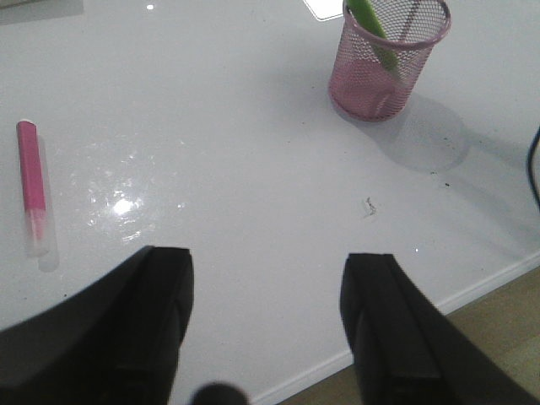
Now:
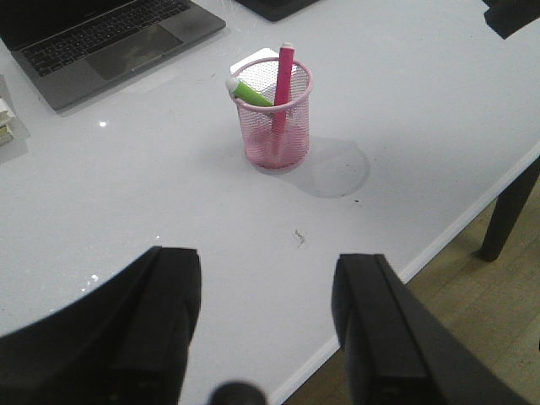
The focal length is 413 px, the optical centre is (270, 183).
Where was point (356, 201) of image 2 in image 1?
[446, 184]
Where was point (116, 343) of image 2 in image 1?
on the gripper
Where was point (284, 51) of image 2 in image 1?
out of view
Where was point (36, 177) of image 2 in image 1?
[87, 46]
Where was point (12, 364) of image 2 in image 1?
on the gripper
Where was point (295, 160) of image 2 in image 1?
[386, 114]
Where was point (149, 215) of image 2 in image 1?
[204, 128]
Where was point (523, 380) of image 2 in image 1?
hidden
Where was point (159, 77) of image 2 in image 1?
out of view
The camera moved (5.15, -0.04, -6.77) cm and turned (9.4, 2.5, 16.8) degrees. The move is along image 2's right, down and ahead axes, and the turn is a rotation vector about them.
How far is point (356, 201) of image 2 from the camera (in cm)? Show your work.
Same point in image 1: (446, 184)
Lens distortion: small
Corrected for the turn = (446, 184) rotated by (-9.4, -2.5, -16.8) degrees = (429, 203)
Parallax in x = 429 − 356 = 73 px
Pixels from centre = 429 − 270 = 159 px
Depth = (focal length × move right − pixels from centre × move ahead) / parallax = (413 × 5.15 − 159 × (-6.77)) / 73 = (2126.95 − (-1076.43)) / 73 = 3203.38 / 73 = 43.9 cm
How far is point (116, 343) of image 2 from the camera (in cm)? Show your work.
Same point in image 1: it moves with the camera, so can't triangulate
Estimated depth ≈ 8.0 cm
